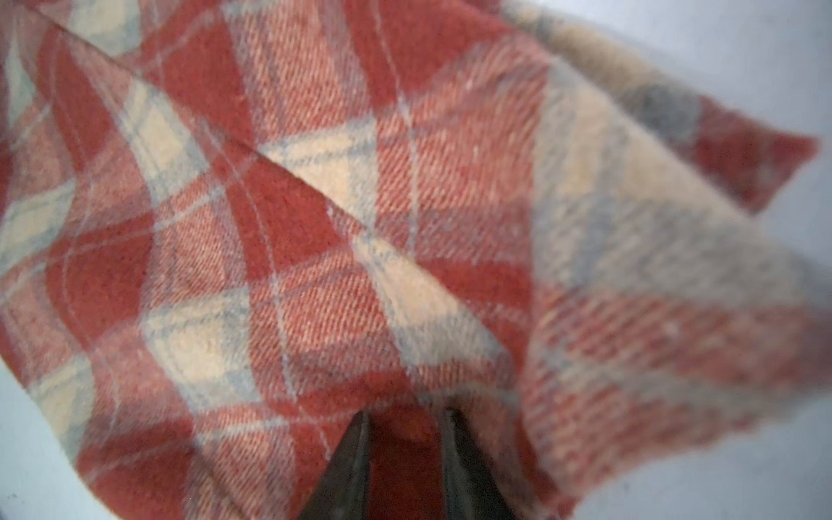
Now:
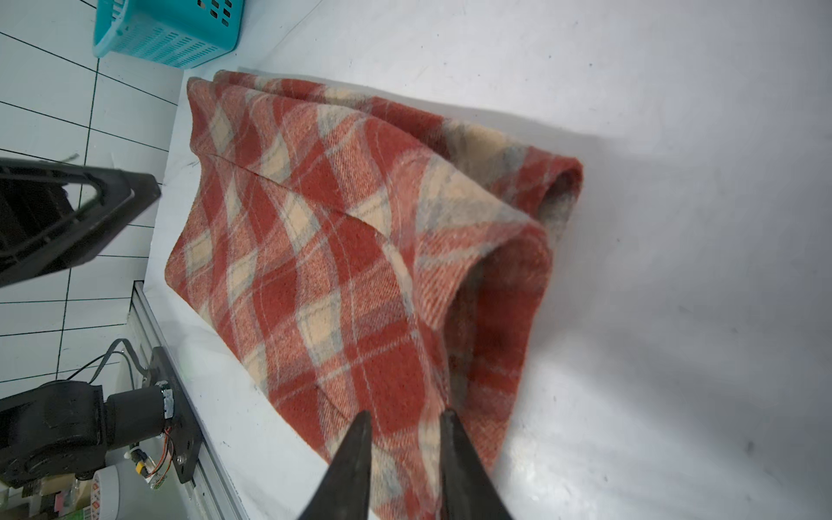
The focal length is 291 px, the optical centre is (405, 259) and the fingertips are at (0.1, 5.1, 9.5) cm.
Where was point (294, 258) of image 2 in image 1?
[152, 212]
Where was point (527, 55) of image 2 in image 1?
out of view
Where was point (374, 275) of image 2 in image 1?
[324, 279]
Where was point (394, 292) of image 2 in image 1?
[374, 323]
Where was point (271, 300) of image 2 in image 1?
[86, 287]
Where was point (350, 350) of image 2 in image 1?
[281, 408]
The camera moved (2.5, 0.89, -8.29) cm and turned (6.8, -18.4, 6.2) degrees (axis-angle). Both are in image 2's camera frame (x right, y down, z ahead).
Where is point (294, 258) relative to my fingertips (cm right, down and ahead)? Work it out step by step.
In image 1: (152, 212)
Lens distortion: small, but non-square pixels can throw off triangulation
Estimated depth ≈ 24.1 cm
Right of the camera = (x - centre x) × depth / focal length = (294 - 405) × 24.1 / 291 = -9.2 cm
Down from the camera = (y - centre y) × depth / focal length = (258 - 259) × 24.1 / 291 = -0.1 cm
From the fingertips = (right, down, depth) - fingertips = (-9.2, -0.1, 24.1) - (0.1, 5.1, 9.5) = (-9.3, -5.2, 14.6) cm
Between the fingers? no
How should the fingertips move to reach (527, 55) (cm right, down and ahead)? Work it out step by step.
In image 1: out of view, so can't triangulate
Estimated depth ≈ 15.1 cm
Right of the camera ≈ 6.3 cm
Down from the camera ≈ -9.9 cm
From the fingertips = (right, down, depth) - fingertips = (6.3, -9.9, 15.1) - (0.1, 5.1, 9.5) = (6.2, -15.0, 5.6) cm
Between the fingers? no
